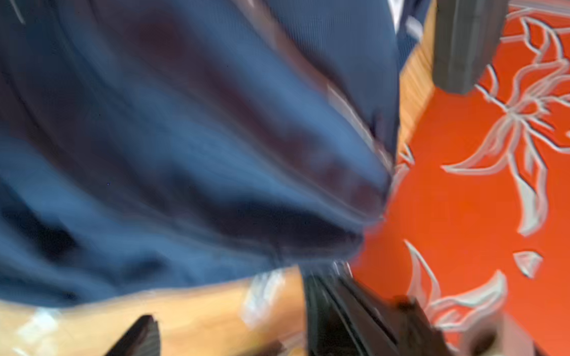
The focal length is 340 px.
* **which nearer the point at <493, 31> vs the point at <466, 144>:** the point at <493, 31>
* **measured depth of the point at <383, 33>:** 0.218 m
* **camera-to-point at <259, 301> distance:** 0.477 m
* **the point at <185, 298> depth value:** 0.359 m
